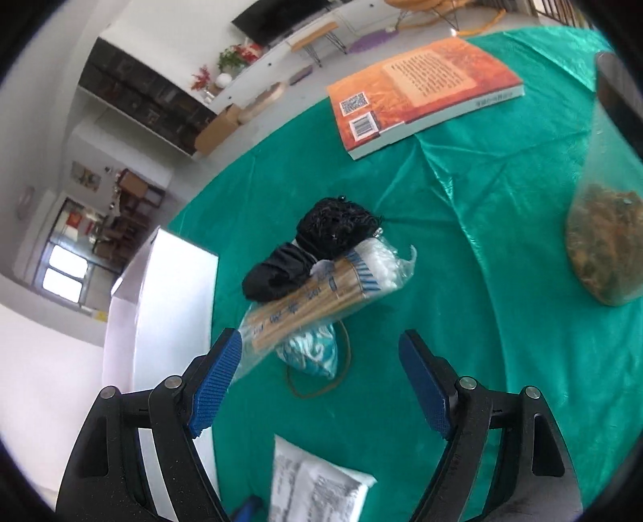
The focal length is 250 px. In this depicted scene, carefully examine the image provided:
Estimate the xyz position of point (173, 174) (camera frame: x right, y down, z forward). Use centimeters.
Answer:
(-253.7, -160.0, 360.2)

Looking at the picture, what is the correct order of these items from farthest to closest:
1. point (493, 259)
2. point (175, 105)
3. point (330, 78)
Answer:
point (175, 105)
point (330, 78)
point (493, 259)

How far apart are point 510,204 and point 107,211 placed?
5211 mm

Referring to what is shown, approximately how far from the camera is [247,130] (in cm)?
206.0

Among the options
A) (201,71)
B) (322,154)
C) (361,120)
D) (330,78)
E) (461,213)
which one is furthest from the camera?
(201,71)

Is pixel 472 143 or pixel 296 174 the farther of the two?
pixel 296 174

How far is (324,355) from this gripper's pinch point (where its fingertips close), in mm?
35

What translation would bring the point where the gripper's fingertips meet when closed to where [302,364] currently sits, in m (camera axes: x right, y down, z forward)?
(-0.011, 0.028, 0.024)

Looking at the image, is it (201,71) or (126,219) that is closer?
(201,71)

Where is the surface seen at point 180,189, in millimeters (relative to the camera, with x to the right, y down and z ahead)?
(-1814, -998, 2805)

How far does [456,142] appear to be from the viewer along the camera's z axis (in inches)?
6.49

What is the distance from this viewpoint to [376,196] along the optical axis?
0.643ft

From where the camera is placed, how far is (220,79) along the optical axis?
6.646 ft

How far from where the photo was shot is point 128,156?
2.94m

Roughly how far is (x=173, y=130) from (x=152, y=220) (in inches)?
59.58

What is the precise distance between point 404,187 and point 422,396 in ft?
0.51

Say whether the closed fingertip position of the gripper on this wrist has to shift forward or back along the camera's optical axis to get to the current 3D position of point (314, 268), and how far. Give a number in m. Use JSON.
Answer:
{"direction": "forward", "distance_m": 0.020}

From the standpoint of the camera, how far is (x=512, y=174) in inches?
5.08

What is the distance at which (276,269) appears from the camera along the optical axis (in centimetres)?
14.6

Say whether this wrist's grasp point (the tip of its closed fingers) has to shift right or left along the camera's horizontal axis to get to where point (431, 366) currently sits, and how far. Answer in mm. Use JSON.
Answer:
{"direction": "right", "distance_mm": 41}

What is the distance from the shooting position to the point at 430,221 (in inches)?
6.31

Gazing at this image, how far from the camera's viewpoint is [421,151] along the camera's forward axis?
0.602 ft

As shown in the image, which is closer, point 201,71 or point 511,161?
point 511,161

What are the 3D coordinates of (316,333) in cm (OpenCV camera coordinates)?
(-0.1, 4.3, 15.3)

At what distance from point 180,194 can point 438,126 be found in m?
3.21

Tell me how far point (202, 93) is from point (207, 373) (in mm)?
3211

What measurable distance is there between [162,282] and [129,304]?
0.30 metres
